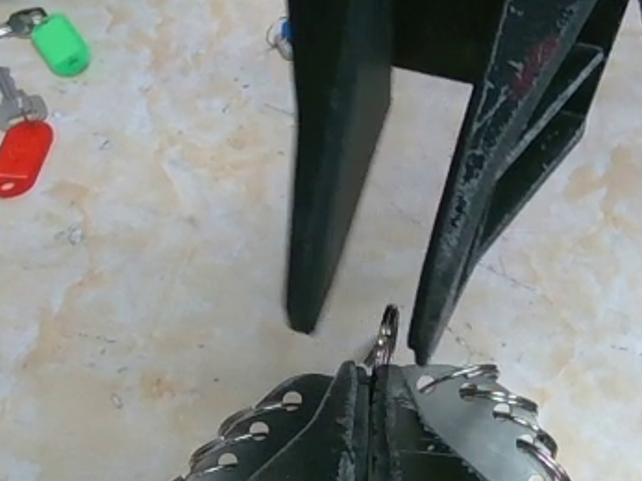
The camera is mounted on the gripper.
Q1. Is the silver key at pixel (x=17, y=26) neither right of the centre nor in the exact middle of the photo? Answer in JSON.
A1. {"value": "yes"}

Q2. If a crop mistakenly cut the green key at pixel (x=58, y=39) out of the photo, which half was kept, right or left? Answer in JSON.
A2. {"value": "right"}

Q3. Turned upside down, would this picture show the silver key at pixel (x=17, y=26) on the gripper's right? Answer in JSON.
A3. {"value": "yes"}

